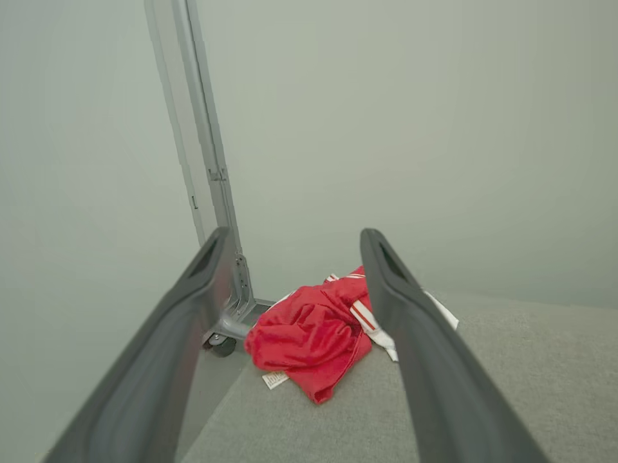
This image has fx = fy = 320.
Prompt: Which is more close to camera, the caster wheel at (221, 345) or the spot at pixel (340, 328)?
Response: The spot at pixel (340, 328) is closer to the camera.

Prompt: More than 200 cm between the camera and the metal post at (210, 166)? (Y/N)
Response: N

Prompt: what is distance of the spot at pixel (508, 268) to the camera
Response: It's roughly 70.9 cm from the lens.

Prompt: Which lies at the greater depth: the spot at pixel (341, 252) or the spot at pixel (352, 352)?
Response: Looks like the spot at pixel (341, 252).

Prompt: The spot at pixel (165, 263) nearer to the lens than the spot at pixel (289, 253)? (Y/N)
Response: Y

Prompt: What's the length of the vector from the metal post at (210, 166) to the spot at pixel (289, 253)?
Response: About 32.4 cm.

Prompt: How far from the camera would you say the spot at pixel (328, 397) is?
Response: It's roughly 32.4 cm from the lens.

